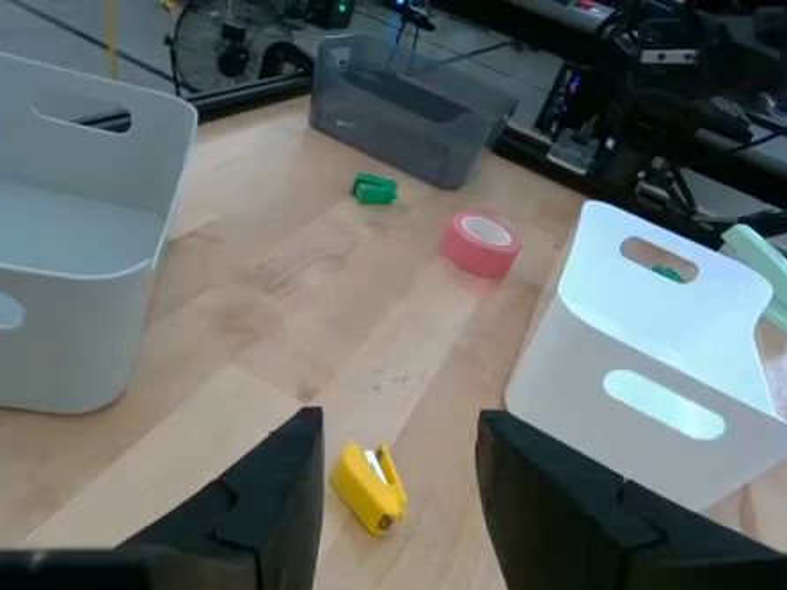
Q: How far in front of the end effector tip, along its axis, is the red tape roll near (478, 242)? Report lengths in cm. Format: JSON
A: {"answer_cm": 34.6}
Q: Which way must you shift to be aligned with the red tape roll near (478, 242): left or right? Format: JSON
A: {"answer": "right"}
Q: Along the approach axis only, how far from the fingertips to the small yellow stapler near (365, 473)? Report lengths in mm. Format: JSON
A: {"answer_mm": 117}
